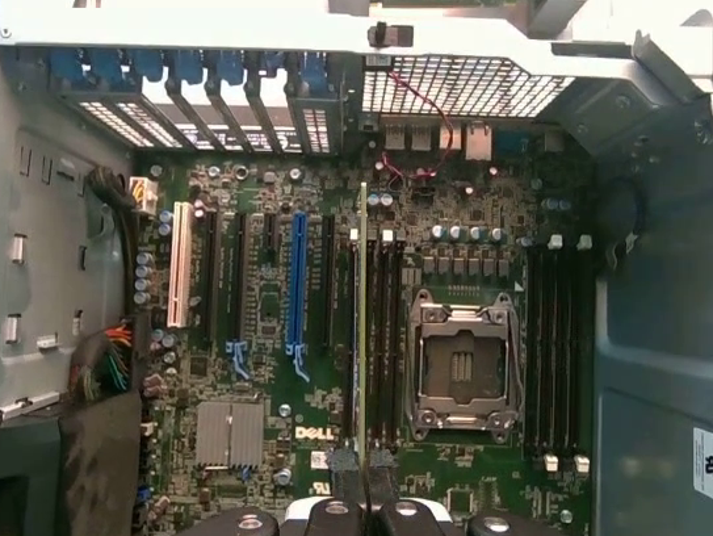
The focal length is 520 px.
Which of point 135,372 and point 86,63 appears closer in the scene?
point 86,63

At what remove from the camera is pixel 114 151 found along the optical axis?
33.5cm

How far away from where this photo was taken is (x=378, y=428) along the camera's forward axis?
35.5 centimetres

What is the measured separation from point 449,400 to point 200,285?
0.623ft

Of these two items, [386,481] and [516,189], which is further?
[516,189]

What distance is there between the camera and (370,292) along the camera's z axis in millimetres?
362

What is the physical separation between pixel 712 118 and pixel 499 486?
25.7 cm

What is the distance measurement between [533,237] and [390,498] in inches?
11.43

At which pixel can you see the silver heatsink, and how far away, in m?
[230, 434], 0.346 m

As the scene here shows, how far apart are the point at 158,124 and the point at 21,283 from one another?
121 millimetres

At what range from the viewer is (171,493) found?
1.153 feet

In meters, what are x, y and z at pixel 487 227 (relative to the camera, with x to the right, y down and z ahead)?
(0.092, -0.028, 0.368)

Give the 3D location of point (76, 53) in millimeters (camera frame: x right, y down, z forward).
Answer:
(-137, -105, 246)

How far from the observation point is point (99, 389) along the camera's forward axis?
0.320 m

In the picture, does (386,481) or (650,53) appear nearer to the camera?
(386,481)

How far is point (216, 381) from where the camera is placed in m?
0.357

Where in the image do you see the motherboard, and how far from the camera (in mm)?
(454, 254), 365 mm

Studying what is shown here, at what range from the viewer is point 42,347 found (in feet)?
0.865

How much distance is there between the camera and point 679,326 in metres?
0.276
